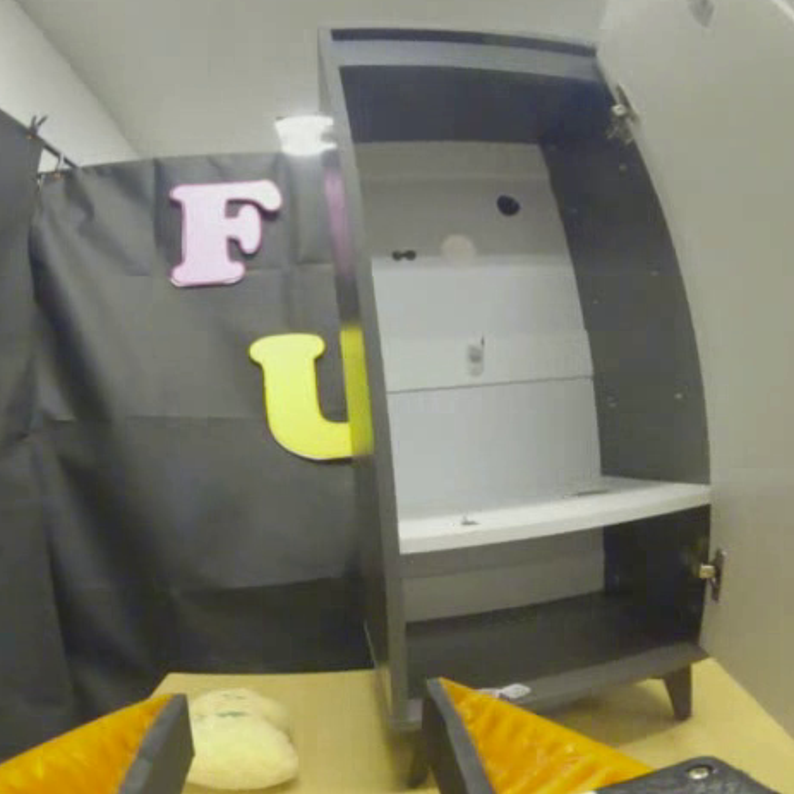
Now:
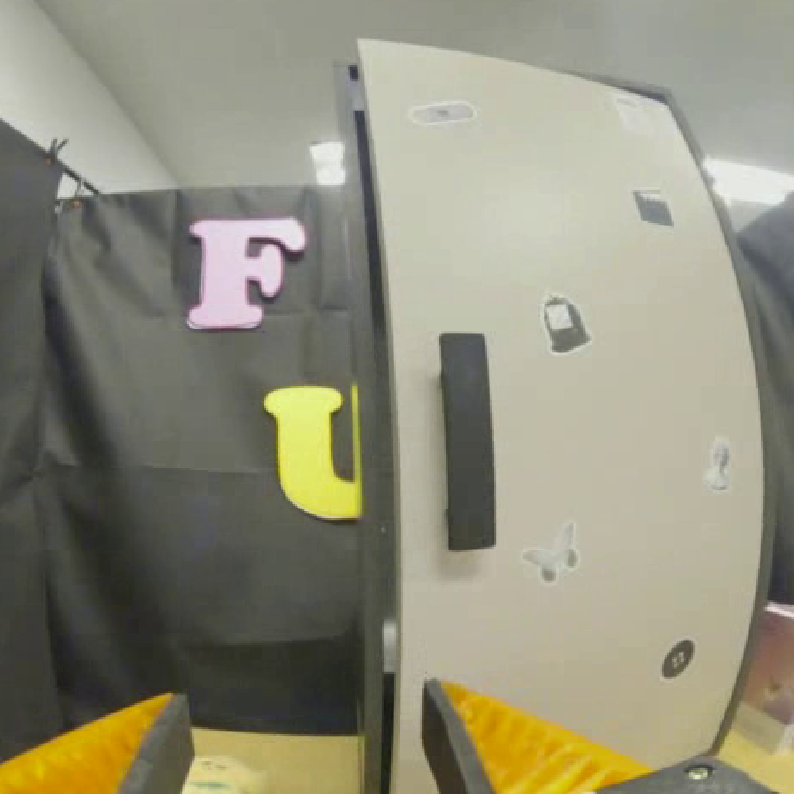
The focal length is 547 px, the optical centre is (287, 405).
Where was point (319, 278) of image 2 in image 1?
[296, 236]
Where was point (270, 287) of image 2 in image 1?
[249, 244]
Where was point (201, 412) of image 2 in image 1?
[189, 363]
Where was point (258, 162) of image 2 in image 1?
[223, 134]
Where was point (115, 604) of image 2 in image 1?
[117, 555]
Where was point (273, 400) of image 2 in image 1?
[258, 348]
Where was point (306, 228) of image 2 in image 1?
[281, 190]
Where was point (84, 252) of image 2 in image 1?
[69, 220]
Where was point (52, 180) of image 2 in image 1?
[33, 155]
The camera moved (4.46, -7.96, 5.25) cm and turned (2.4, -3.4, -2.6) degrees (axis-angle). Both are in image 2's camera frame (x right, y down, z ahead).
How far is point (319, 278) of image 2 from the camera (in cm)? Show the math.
In image 1: (296, 236)
Lens distortion: too large to triangulate
Depth ≈ 131.6 cm
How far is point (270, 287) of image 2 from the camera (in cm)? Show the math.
In image 1: (249, 244)
Lens distortion: too large to triangulate
Depth ≈ 130.3 cm
